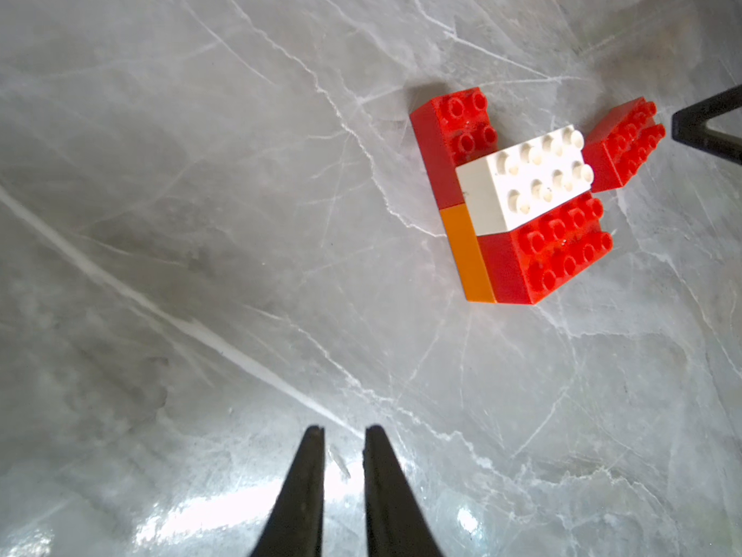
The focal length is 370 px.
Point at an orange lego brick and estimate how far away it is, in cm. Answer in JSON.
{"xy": [455, 216], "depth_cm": 18.1}
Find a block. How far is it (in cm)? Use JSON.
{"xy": [455, 132], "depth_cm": 17.4}
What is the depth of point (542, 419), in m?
0.209
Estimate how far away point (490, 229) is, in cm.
16.6
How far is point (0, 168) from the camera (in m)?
0.116
